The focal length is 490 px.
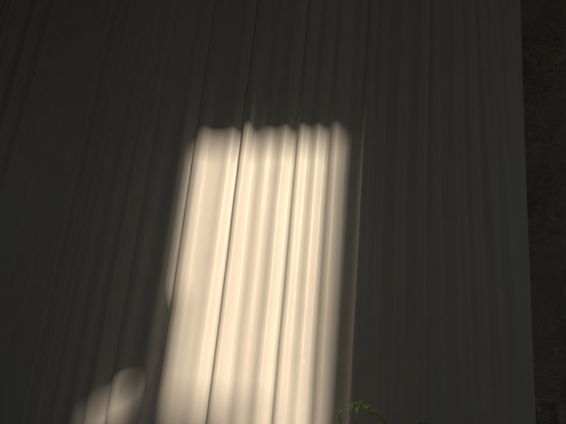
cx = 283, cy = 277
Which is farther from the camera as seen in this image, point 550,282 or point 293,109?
point 293,109

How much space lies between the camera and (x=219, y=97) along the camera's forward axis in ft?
19.2

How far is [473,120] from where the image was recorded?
200 inches

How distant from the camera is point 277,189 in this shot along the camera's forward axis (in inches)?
210

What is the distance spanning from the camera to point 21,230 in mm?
5969

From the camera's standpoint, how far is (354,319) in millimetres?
4716

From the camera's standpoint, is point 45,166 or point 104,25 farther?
point 104,25

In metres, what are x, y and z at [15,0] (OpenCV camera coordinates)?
(-3.90, -4.05, 7.09)

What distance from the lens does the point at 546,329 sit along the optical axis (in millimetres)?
4552

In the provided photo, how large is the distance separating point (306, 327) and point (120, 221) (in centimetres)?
257

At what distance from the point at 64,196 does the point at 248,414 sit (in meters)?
3.53

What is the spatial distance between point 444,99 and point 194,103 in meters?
2.92

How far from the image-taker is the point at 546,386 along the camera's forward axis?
443 centimetres

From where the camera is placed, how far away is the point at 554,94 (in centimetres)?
513

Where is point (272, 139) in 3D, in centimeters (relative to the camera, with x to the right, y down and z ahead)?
(-12, -158, 555)

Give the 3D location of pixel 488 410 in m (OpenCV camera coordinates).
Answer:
(1.84, 1.19, 4.35)

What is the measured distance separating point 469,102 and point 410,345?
104 inches

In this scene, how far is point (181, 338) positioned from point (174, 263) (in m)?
0.88

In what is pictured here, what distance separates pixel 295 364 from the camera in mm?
4806

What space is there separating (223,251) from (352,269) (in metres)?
1.44

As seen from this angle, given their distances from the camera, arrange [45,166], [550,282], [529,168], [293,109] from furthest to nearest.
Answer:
[45,166] → [293,109] → [529,168] → [550,282]

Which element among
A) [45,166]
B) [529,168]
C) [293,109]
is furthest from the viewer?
[45,166]

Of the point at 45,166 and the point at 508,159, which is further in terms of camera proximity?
the point at 45,166
